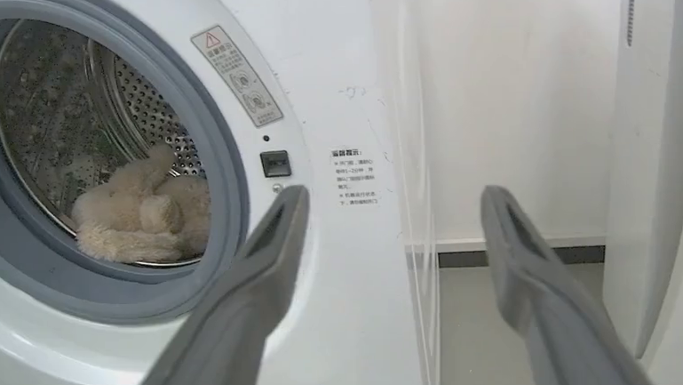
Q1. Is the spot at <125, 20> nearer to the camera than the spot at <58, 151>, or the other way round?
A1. the spot at <125, 20>

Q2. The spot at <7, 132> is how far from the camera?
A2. roughly 0.529 m

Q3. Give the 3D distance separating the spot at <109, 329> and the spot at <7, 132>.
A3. roughly 0.256 m

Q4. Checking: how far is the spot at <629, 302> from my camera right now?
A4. roughly 0.616 m

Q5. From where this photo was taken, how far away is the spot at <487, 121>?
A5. roughly 0.816 m

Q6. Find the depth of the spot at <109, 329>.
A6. roughly 0.505 m

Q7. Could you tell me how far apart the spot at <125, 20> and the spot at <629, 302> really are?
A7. roughly 0.720 m

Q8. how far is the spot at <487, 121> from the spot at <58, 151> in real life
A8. roughly 0.688 m

